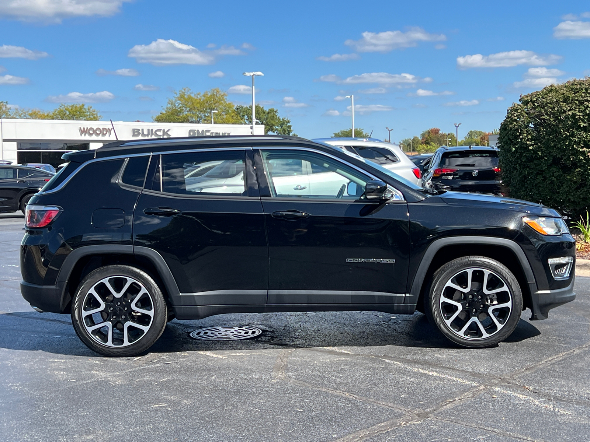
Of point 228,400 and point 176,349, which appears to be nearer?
point 228,400

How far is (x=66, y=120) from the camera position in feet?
183

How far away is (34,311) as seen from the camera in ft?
23.1

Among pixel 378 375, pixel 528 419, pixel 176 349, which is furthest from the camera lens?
pixel 176 349

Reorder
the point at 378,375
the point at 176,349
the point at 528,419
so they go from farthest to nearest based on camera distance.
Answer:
the point at 176,349
the point at 378,375
the point at 528,419

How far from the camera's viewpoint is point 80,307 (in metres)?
5.25

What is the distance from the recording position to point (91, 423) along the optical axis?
3893 mm

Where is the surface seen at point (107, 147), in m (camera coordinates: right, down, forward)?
(-1.59, -0.62, 5.48)

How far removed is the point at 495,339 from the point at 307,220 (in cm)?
182

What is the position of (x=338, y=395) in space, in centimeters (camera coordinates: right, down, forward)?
(29, 115, 429)

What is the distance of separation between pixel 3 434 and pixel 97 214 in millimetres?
1964

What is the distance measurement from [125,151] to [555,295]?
3721 millimetres

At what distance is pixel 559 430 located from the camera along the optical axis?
3.66 metres

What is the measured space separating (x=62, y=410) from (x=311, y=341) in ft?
7.56

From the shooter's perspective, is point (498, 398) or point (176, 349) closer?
point (498, 398)

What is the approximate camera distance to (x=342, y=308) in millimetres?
5223

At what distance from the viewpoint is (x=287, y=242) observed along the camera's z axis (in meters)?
5.14

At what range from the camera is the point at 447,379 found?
457 centimetres

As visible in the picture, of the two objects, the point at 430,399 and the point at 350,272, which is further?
the point at 350,272

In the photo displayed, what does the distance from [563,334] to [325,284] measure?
7.47 feet

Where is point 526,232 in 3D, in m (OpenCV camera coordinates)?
(1.86, 0.09, 5.20)

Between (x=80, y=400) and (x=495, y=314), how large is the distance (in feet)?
10.6

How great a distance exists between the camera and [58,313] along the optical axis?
5496 mm
